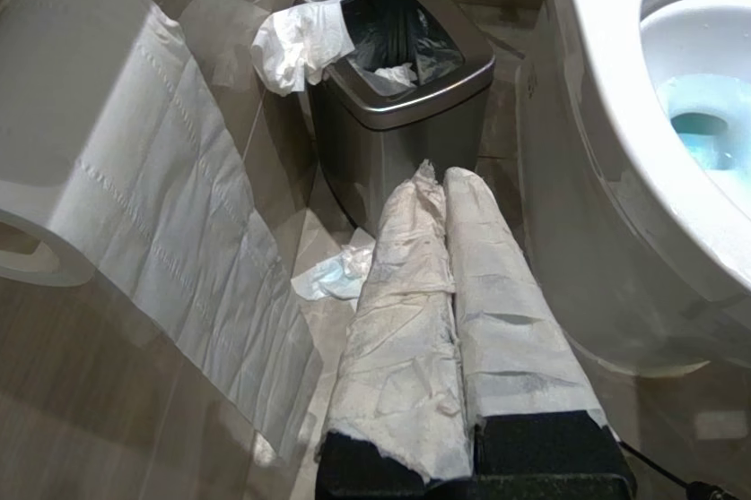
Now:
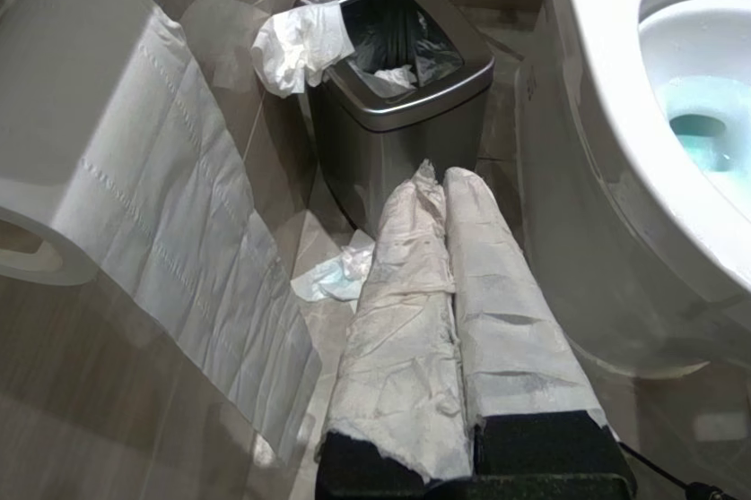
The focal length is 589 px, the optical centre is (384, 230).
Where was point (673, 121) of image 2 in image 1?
[674, 119]
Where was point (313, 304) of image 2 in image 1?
[314, 302]
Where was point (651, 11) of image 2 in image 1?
[653, 9]
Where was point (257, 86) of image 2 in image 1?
[257, 84]
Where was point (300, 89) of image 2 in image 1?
[300, 87]
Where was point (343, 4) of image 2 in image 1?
[343, 2]
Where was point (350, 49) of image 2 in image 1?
[350, 47]
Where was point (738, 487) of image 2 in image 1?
[739, 486]
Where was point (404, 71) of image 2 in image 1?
[404, 69]
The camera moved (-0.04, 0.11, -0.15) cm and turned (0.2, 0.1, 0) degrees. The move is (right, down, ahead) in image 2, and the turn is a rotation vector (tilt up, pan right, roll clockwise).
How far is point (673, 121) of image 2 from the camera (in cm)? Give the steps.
Same point in image 1: (674, 119)
Lens distortion: small
Without the rotation = (674, 119) rotated by (-0.2, -0.1, 0) degrees = (673, 121)
Shift in x = 673 - 673 = 0 px, too small to triangulate
Estimated depth ≈ 66.8 cm
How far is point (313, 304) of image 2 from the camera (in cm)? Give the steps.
Same point in image 1: (314, 302)
Lens distortion: small
Without the rotation = (314, 302) rotated by (-0.2, -0.1, 0) degrees = (313, 304)
Shift in x = 313 - 313 = 0 px, too small to triangulate
Estimated depth ≈ 82.2 cm
